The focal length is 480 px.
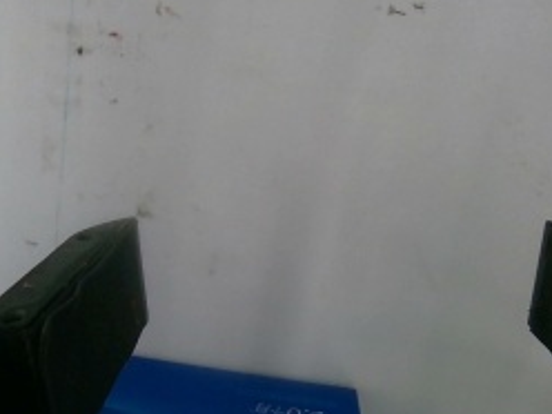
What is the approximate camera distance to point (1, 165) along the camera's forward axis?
0.226 m

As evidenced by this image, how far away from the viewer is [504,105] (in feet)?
0.688

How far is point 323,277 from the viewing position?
0.760 feet

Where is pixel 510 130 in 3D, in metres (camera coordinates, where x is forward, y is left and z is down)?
(0.212, -0.105, -0.034)

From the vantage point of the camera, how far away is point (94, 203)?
228mm

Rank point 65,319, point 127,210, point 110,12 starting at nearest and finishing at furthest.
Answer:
point 65,319, point 110,12, point 127,210

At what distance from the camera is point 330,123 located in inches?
8.44

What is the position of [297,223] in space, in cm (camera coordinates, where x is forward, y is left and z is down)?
(22.6, -1.0, 0.8)

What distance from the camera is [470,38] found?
0.204 metres

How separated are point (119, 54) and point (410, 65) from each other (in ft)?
0.414

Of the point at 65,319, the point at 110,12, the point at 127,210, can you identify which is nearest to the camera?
the point at 65,319

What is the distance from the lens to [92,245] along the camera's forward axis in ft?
0.280

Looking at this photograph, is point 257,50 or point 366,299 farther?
point 366,299

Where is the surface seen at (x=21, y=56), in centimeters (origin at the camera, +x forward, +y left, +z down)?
(21.4, 11.1, -6.6)

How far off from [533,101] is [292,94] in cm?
10.6

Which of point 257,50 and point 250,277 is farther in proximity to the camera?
point 250,277

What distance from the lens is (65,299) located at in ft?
0.233

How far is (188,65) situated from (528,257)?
7.10 inches

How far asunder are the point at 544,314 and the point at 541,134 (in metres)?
0.153

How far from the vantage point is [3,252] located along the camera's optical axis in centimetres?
23.6

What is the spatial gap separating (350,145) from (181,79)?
0.262 ft

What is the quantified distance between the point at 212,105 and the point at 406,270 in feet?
0.388

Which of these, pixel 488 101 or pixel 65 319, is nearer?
pixel 65 319
